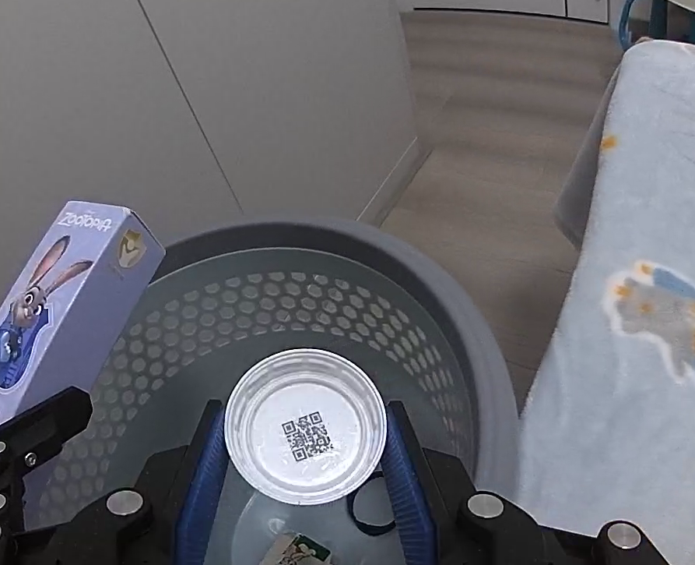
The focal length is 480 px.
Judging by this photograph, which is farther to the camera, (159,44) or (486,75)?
(486,75)

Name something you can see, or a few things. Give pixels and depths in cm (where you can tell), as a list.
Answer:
- bin [273,270]: 28.5 cm
- small clear plastic cup [304,434]
- box [47,333]: 14.6 cm

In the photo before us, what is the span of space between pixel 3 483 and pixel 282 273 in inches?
8.01

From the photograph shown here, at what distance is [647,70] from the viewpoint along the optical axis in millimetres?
324

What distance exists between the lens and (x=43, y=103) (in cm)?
34.4

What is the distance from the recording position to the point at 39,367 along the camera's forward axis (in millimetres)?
140

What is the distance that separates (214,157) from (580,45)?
1.346 metres

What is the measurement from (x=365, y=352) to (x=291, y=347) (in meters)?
0.056

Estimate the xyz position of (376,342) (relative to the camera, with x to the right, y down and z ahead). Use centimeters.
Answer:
(1.8, 3.6, 28.9)

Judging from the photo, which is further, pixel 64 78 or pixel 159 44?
pixel 159 44

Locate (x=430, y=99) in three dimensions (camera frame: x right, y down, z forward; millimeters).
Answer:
(231, -492, 1214)

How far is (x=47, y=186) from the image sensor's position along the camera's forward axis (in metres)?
0.373

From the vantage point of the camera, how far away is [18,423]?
12.5cm

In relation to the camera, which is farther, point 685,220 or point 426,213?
point 426,213

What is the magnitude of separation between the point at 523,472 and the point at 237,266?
0.200 meters

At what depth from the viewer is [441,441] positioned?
9.75 inches

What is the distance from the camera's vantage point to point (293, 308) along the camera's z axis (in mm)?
305

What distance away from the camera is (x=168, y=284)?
0.284 metres
